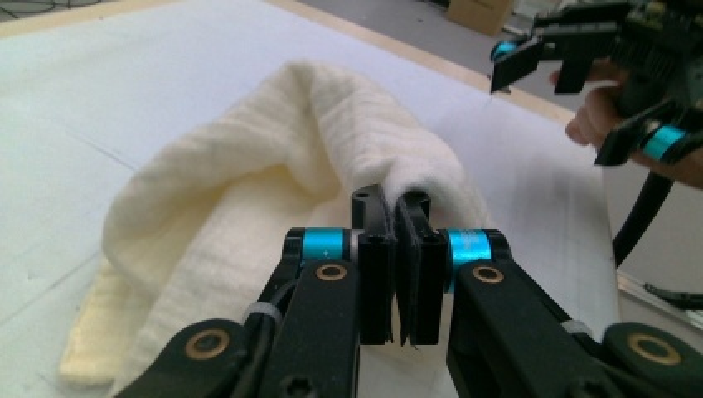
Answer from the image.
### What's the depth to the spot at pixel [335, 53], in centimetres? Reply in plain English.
From where the picture was taken, the spot at pixel [335, 53] is about 41.5 centimetres away.

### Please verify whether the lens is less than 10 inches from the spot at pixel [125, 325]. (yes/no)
yes

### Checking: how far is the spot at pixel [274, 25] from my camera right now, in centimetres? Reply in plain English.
From the viewpoint of this photo, the spot at pixel [274, 25] is 43.9 centimetres away.

